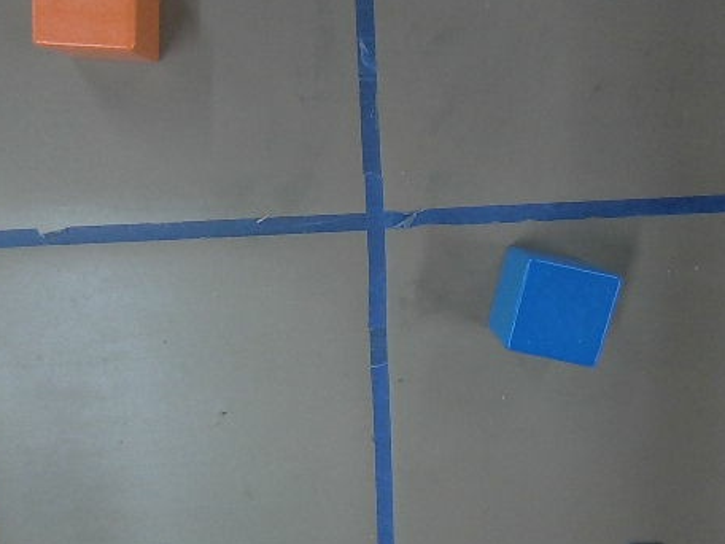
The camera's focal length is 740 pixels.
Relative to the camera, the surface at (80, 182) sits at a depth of 408 mm.
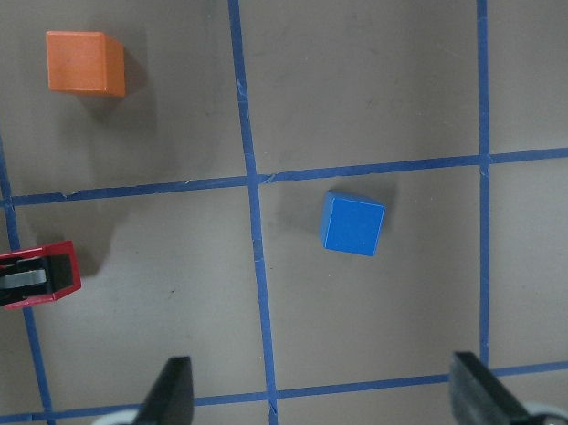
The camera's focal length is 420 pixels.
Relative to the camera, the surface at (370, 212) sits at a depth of 386 mm.
